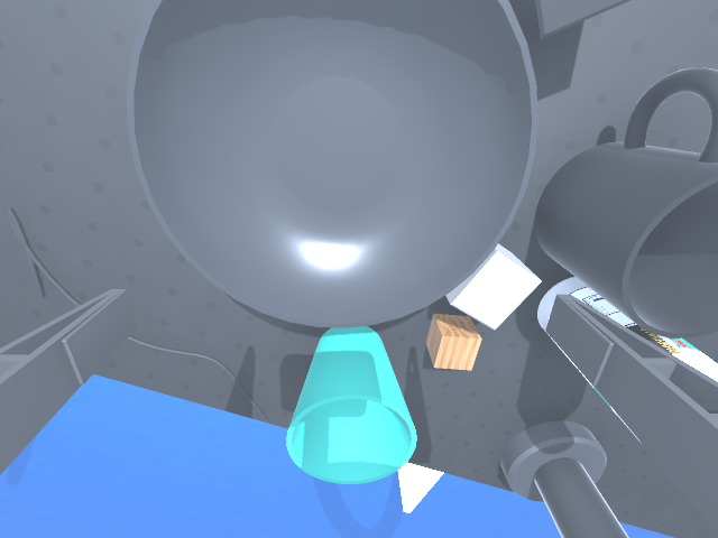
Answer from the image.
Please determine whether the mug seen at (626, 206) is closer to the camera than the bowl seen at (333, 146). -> yes
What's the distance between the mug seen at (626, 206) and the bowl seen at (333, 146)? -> 15.2 cm
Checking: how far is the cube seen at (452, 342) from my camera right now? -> 24.1 cm
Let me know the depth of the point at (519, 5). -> 15.7 cm
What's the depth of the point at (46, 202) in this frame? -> 21.9 cm
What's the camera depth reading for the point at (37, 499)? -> 177.5 cm
